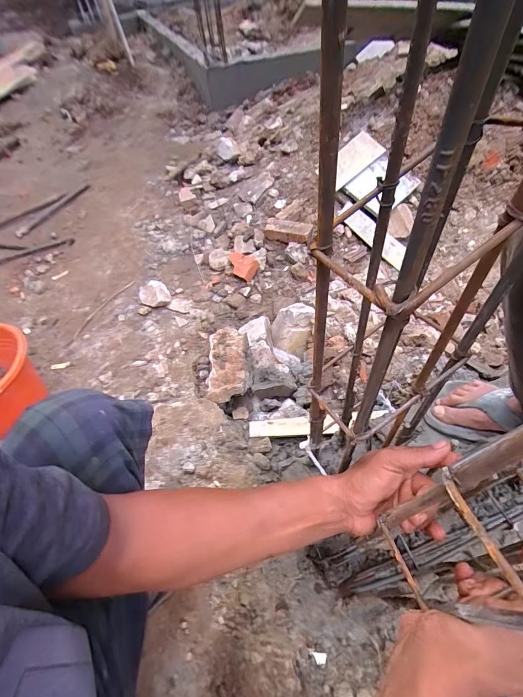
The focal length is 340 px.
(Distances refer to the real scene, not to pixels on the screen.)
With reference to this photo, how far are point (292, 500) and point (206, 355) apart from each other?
69.9 cm

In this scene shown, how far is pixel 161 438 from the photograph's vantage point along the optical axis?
0.783 meters

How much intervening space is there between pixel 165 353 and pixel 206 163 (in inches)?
41.23

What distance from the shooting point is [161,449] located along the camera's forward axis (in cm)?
76.7

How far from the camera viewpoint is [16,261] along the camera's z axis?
125.6cm

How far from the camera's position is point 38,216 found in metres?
1.398

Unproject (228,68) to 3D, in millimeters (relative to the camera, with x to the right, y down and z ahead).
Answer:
(-163, -1390, 1672)

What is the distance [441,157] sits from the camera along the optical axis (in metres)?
0.119

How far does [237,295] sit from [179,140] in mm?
1203

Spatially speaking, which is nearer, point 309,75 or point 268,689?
point 268,689

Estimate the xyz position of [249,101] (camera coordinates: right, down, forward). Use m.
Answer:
(-0.063, -1.320, 1.805)

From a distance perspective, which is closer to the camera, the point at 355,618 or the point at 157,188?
the point at 355,618

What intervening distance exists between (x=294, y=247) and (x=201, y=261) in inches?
13.39

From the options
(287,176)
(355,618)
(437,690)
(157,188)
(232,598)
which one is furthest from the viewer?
(157,188)

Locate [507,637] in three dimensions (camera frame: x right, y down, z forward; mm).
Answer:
(165, 194, 227)

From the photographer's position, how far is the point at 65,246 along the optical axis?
129.3 centimetres

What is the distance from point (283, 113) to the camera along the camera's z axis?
163.5cm

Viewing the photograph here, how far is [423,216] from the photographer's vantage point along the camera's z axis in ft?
0.449

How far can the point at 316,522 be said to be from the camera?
0.355 meters

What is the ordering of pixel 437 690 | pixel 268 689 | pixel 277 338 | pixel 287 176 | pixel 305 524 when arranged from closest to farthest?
pixel 437 690
pixel 305 524
pixel 268 689
pixel 277 338
pixel 287 176

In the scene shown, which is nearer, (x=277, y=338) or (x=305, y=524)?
(x=305, y=524)

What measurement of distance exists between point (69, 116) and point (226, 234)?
157.2 centimetres

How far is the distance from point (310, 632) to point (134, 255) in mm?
1195
